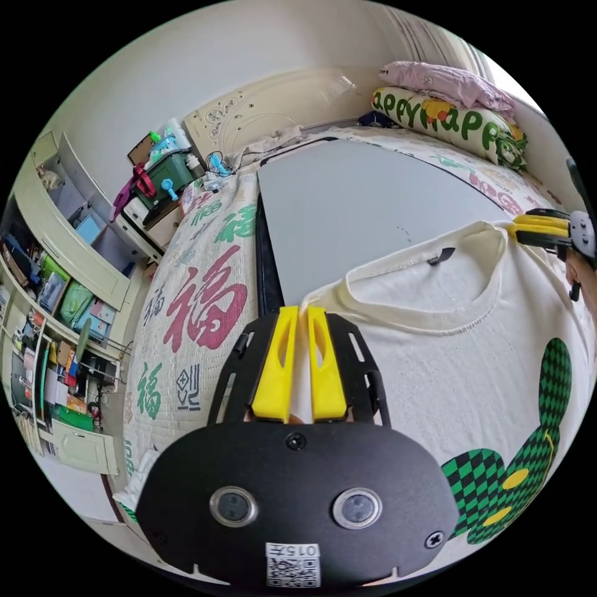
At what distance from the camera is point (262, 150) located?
1.325 meters

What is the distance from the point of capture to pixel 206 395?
0.972 feet

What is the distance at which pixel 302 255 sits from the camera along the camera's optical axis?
375mm

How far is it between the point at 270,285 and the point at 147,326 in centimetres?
56.6

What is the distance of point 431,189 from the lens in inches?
14.91

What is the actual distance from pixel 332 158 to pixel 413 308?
0.909 m

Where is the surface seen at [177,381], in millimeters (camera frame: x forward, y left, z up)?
(340, 302, -189)

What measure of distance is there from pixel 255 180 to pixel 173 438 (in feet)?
4.064

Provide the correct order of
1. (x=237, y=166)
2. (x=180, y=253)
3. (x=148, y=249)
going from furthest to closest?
(x=148, y=249), (x=237, y=166), (x=180, y=253)

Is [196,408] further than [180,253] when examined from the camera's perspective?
No

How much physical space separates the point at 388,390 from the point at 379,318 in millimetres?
106

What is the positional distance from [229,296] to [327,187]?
0.487 m

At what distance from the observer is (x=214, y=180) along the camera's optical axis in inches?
48.55

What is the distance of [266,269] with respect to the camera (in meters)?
0.401

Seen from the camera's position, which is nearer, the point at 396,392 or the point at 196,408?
the point at 396,392

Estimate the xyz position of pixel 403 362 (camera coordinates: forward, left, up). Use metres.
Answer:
(0.210, -0.143, -0.081)

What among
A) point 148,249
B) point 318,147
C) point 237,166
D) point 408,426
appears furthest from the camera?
point 148,249

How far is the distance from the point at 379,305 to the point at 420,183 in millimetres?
514

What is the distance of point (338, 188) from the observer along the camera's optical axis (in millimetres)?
500

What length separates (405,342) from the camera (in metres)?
0.221

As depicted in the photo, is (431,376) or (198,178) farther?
(198,178)

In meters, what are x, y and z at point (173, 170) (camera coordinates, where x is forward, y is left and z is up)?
(1.345, 1.491, 1.581)

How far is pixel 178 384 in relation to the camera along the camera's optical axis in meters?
0.336
